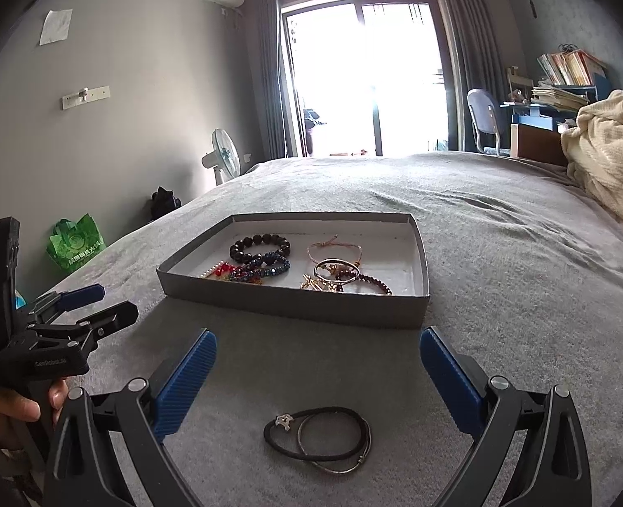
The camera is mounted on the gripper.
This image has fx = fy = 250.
Q: How much is the distance from the surface at (199, 352) to the surface at (368, 181)? Roughly is fine.
A: 638mm
Q: Guess how far the surface at (472, 302) is from the lens. Roughly is fine.
A: 205mm
Q: Tell me how far into the scene the surface at (191, 351) sits, measured from the camera. Roughly is fine.
A: 87mm
Q: So how far away from us is the surface at (244, 239) in this picture? Roughly is fine.
A: 370mm
Q: In three-dimensional space, how far apart are the surface at (472, 302) and the surface at (397, 52)? Roughly is fine.
A: 2800mm
Q: what depth is the surface at (397, 52) at
Roughly is fine.
A: 1886mm
Q: depth of the surface at (199, 352)
Roughly is fine.
A: 91mm
